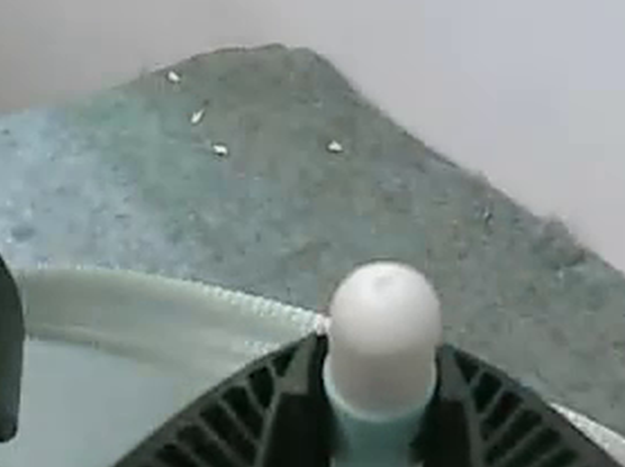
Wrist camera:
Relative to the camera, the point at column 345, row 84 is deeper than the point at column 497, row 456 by 21.5 inches.
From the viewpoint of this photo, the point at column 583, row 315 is 19.3 inches away.
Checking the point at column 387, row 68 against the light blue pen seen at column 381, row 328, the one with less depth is the light blue pen seen at column 381, row 328.
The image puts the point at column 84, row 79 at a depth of 38.9 inches.
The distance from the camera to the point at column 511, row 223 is 21.5 inches.
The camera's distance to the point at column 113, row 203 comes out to 22.5 inches.
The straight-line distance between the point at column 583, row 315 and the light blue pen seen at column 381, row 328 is 15.6 inches.
